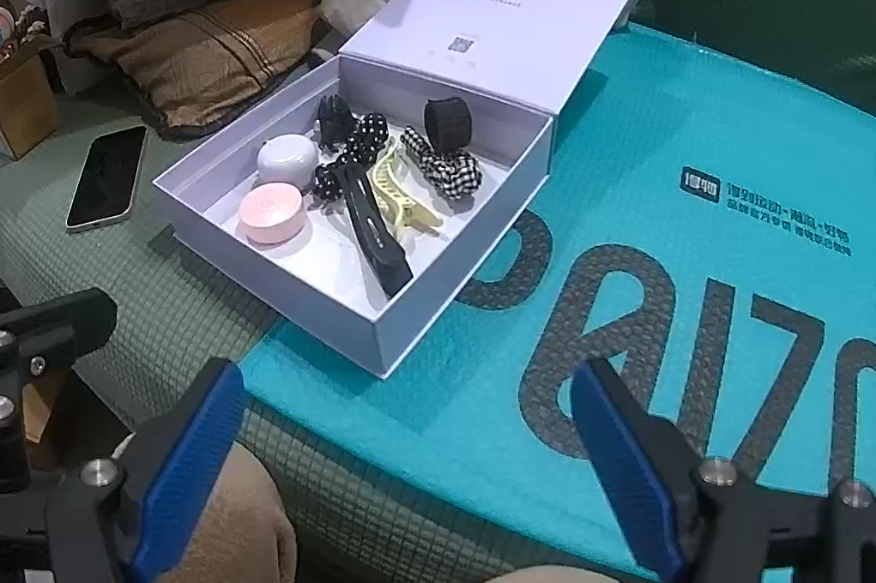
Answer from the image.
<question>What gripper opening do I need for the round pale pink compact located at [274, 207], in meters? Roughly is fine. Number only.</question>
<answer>0.05</answer>
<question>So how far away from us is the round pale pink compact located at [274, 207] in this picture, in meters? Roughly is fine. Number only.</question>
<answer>0.39</answer>
